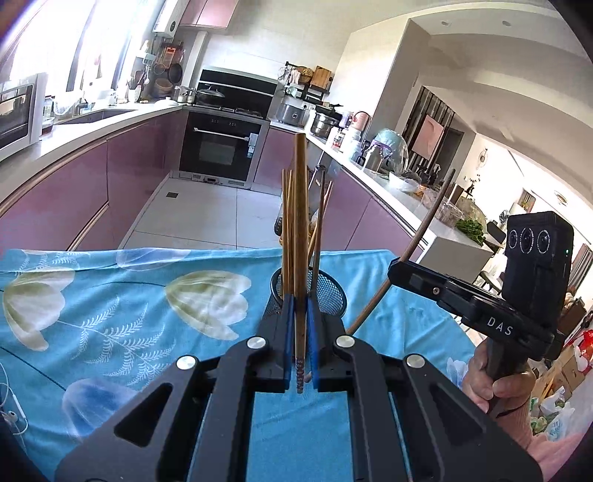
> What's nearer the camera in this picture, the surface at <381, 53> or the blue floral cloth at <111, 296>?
Looks like the blue floral cloth at <111, 296>.
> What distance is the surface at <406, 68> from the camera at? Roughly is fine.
It's 1.3 m away.
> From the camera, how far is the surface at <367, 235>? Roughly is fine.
1.0 m from the camera.
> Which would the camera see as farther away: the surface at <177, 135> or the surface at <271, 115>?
The surface at <271, 115> is deeper.
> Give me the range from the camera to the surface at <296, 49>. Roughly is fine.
The camera is 2.0 m from the surface at <296, 49>.
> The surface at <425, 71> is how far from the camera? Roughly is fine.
The camera is 2.2 m from the surface at <425, 71>.
